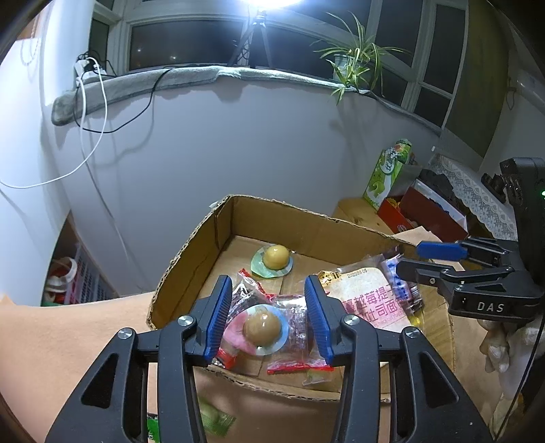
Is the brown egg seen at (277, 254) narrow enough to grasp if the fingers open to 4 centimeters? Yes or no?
yes
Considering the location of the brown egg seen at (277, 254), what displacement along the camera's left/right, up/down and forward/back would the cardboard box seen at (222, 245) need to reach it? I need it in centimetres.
right: 6.3, down: 0.8 and back: 1.8
